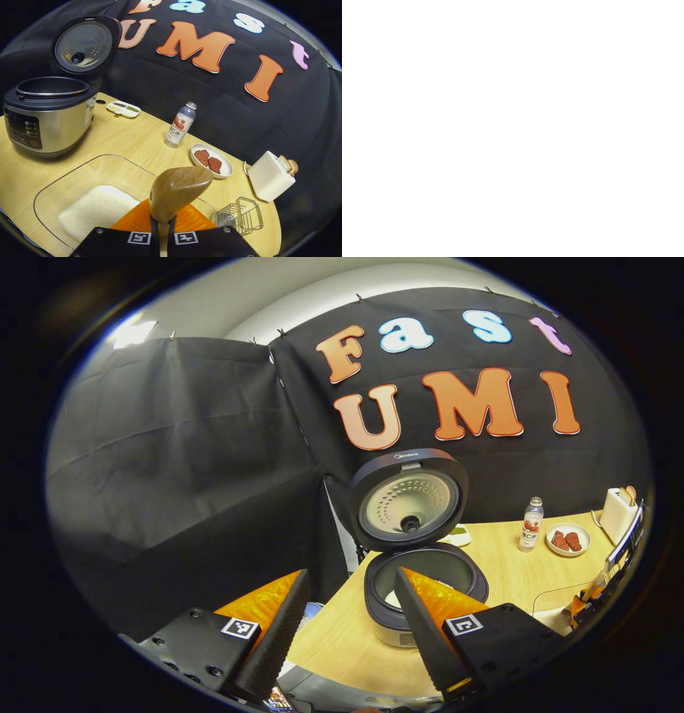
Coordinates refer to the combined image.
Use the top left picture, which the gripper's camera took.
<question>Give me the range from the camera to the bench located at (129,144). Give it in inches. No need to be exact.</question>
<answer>About 16 in</answer>
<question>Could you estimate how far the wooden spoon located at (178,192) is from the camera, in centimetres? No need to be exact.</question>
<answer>About 7 cm</answer>
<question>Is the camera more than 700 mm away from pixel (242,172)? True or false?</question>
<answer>False</answer>
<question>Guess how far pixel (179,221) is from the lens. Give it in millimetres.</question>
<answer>About 79 mm</answer>
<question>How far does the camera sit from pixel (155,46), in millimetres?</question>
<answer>About 609 mm</answer>
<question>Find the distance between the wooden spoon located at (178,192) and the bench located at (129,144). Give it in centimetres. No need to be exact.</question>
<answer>About 35 cm</answer>
